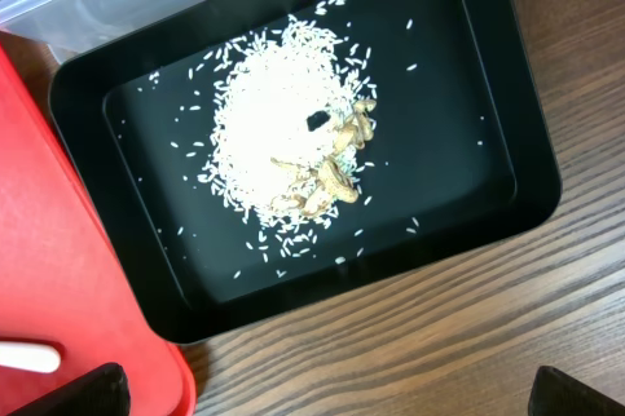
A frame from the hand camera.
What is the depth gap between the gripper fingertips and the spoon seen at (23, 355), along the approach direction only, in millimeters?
171 mm.
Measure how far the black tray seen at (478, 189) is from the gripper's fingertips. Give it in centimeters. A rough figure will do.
22 cm.
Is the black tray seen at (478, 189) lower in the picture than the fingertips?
No.
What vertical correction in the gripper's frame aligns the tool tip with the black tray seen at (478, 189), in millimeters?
Down 20 mm.
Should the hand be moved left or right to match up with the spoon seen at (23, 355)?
Left.
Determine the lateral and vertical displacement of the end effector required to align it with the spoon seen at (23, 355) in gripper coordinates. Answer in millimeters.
Left 229 mm, down 143 mm.
